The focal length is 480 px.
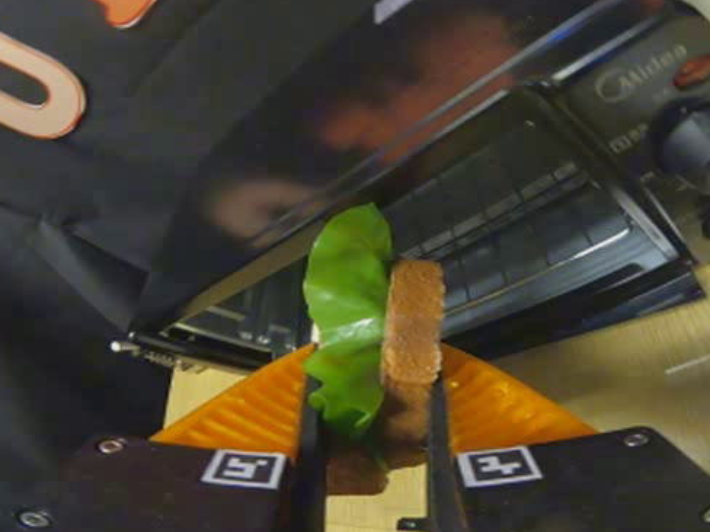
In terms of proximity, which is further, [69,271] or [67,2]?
[69,271]

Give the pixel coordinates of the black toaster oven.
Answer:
(565, 182)

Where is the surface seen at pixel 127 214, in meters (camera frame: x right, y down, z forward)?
(-0.497, -0.111, 0.952)

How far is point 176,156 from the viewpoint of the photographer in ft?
2.581

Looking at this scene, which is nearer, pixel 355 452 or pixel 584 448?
pixel 584 448

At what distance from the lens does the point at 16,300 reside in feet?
3.169

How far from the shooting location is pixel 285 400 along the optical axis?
0.373 feet

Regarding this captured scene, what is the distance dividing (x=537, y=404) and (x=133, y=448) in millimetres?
88

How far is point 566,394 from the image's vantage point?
0.251 meters

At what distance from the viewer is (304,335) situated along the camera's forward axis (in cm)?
38.4

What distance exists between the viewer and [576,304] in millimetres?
241

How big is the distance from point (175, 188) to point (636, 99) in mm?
881

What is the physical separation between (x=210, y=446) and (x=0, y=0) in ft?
2.634

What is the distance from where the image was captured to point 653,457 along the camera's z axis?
0.228 ft

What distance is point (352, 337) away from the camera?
0.127 m

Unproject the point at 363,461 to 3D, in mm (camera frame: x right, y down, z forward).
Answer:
(2, 60, 117)

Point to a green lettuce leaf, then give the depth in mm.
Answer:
(346, 298), 128 mm

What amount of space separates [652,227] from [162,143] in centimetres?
77.7
